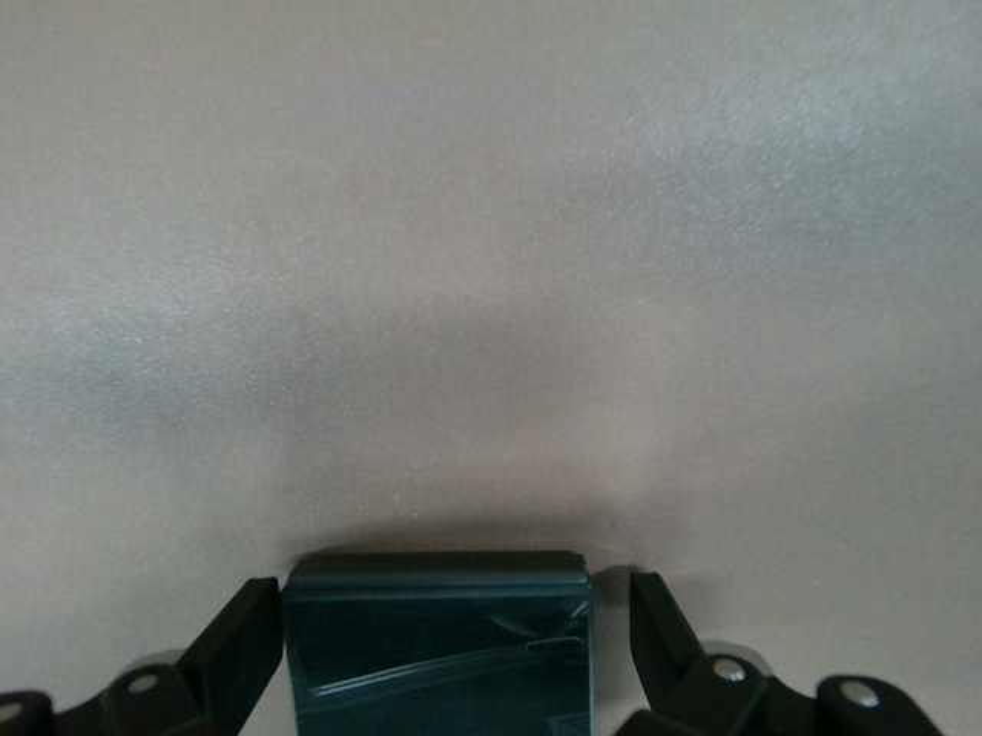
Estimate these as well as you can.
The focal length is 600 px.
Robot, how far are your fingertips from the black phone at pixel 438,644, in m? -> 0.031
